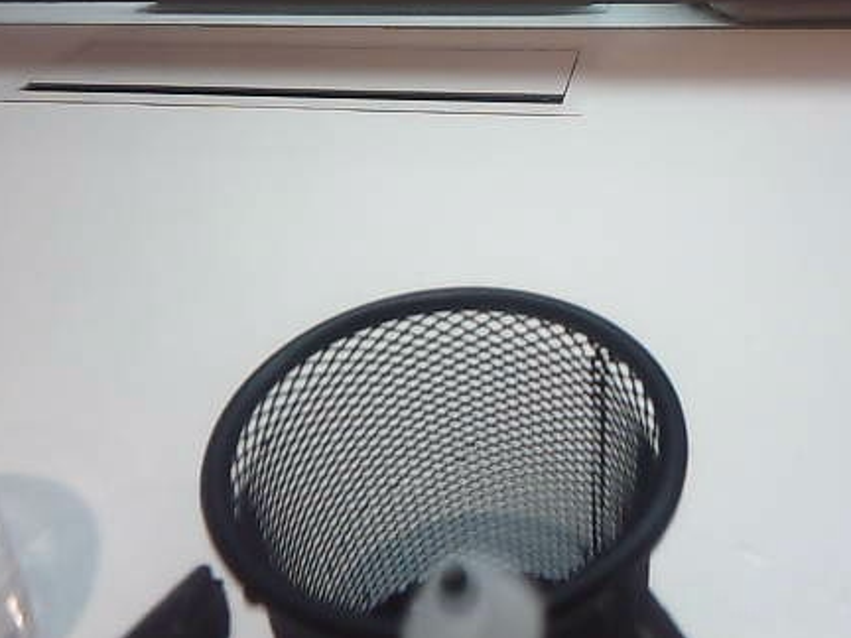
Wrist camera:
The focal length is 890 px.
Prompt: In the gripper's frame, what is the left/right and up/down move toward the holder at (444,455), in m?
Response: 0.008 left / 0.081 down

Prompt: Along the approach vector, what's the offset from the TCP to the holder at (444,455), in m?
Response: 0.104

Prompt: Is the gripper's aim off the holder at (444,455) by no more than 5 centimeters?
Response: No.

